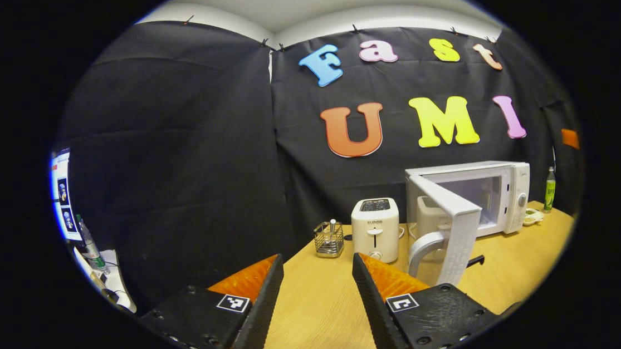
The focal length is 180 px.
[INFO] depth at the white toaster located at (375, 228): 14.8 inches
[INFO] the point at (329, 297) z distance from camera: 10.9 inches
[INFO] viewer distance to the point at (345, 265): 15.8 inches
